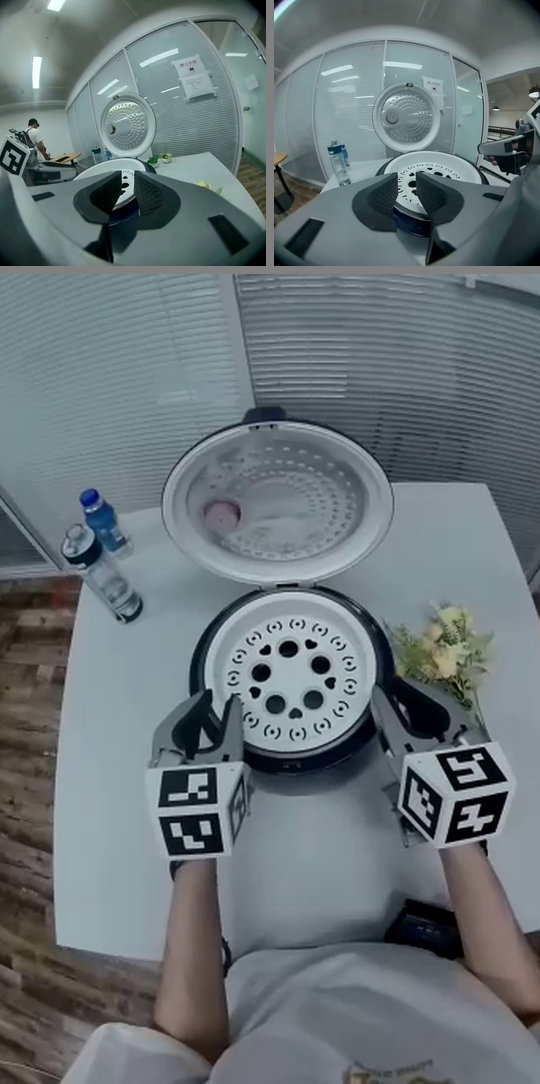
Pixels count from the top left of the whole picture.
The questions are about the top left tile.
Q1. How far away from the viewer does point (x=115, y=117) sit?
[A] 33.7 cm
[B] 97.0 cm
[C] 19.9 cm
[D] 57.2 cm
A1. A

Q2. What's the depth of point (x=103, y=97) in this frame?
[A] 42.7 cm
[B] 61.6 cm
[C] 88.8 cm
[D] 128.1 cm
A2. D

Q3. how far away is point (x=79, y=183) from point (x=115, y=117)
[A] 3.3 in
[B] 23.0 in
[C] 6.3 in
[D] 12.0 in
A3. D

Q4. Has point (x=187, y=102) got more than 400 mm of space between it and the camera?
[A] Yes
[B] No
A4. A

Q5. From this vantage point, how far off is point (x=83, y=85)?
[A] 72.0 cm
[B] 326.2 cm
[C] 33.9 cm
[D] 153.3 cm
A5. D

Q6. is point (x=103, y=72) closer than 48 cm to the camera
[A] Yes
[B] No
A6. B

